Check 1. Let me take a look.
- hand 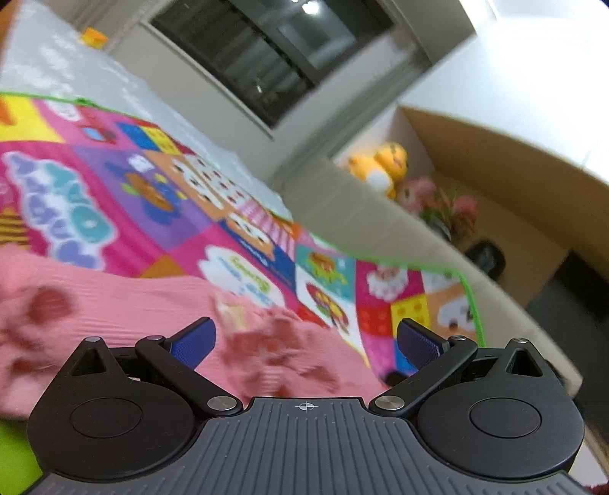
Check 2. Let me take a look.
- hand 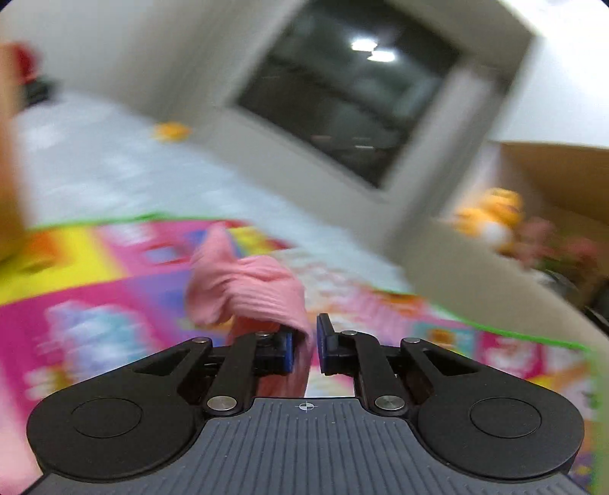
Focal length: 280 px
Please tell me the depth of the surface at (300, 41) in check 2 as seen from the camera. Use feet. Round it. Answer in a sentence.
The estimated depth of the surface at (300, 41) in check 2 from the camera is 6ft.
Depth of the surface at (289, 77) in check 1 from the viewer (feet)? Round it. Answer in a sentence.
The z-distance from the camera to the surface at (289, 77) in check 1 is 6ft.
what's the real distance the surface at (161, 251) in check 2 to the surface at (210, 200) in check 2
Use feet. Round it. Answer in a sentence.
The surface at (210, 200) in check 2 lies at a distance from the surface at (161, 251) in check 2 of about 1ft.
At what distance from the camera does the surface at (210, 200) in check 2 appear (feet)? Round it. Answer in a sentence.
Seen from the camera, the surface at (210, 200) in check 2 lies at a depth of 2ft.
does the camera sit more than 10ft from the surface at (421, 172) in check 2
no
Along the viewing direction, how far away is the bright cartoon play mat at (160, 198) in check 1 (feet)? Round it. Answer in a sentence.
The distance between the lens and the bright cartoon play mat at (160, 198) in check 1 is 1ft.
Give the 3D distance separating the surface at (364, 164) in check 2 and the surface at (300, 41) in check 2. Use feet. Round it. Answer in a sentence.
The segment joining the surface at (364, 164) in check 2 and the surface at (300, 41) in check 2 has a length of 4ft.
